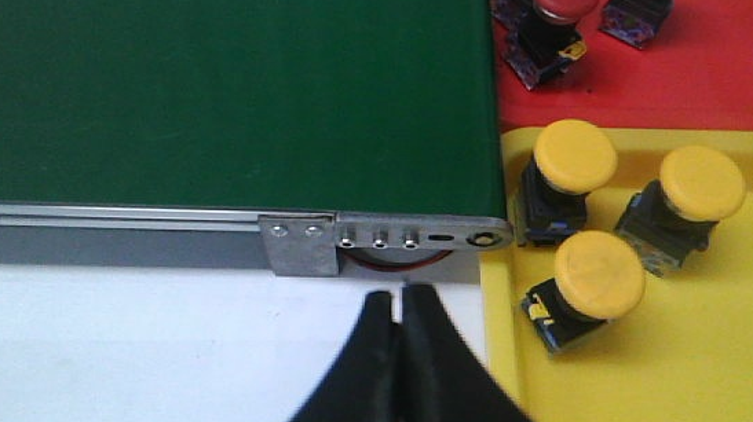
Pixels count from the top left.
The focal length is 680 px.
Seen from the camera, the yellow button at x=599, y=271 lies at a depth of 28.2 centimeters.
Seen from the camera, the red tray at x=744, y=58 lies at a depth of 44.1 centimeters.
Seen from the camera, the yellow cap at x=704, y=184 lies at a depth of 30.4 centimeters.
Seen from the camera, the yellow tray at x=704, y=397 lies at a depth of 33.1 centimeters.
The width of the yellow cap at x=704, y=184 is 3.7 centimeters.
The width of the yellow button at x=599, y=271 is 3.6 centimeters.
